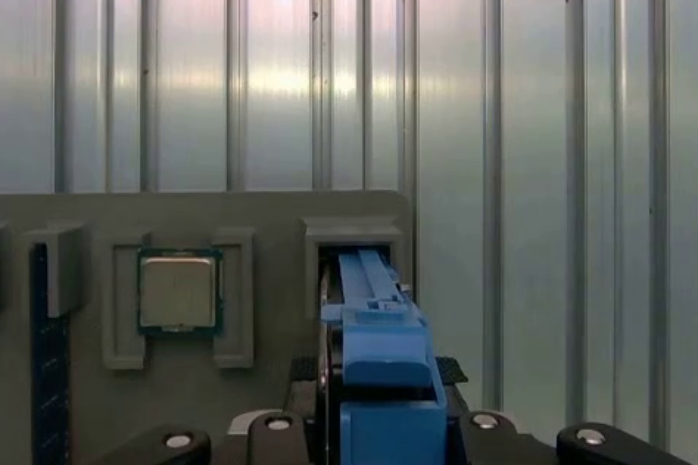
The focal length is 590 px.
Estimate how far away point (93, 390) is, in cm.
26.1
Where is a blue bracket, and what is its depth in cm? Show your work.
Location: (392, 440)
Opposite edges: (343, 380), (437, 370)
Apparent size = √((437 - 343)² + (380 - 370)²) = 95 px
Actual size ≈ 1.9 cm
Distance = focal length × actual size / apparent size = 590 × 1.9 / 95 = 11.8 cm
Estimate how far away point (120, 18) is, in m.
0.27
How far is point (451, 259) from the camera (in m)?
0.27
